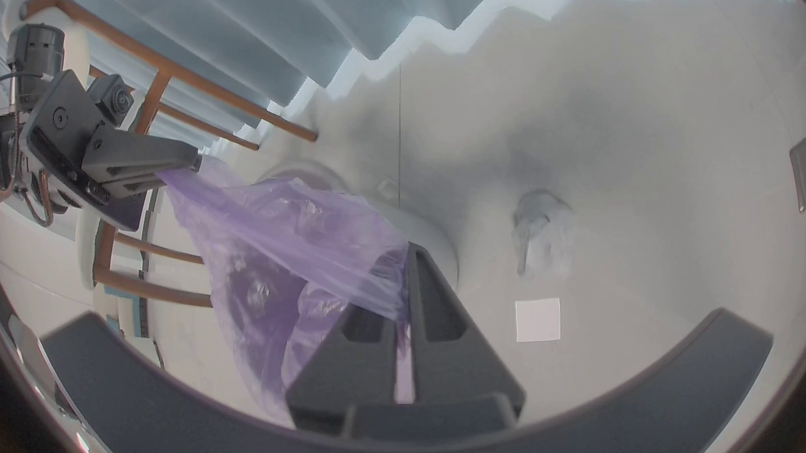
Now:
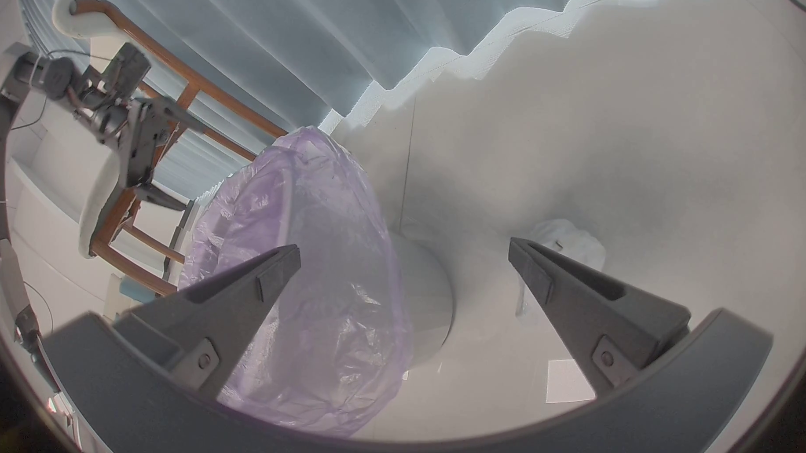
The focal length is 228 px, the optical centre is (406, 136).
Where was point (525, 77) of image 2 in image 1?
[510, 58]
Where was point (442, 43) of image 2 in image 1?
[428, 14]
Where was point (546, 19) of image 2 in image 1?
[532, 0]
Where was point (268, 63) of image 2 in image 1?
[238, 34]
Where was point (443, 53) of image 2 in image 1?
[427, 24]
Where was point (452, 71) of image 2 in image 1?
[436, 44]
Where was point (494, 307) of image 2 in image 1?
[490, 263]
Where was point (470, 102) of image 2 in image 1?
[457, 79]
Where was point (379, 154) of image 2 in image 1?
[367, 127]
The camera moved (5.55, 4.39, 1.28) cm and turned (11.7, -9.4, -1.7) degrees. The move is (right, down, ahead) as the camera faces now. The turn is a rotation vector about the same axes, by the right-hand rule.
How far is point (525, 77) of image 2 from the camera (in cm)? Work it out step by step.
In image 1: (510, 58)
Lens distortion: too large to triangulate
Estimated depth ≈ 37.2 cm
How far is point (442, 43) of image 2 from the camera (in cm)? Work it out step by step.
In image 1: (428, 14)
Lens distortion: too large to triangulate
Estimated depth ≈ 50.2 cm
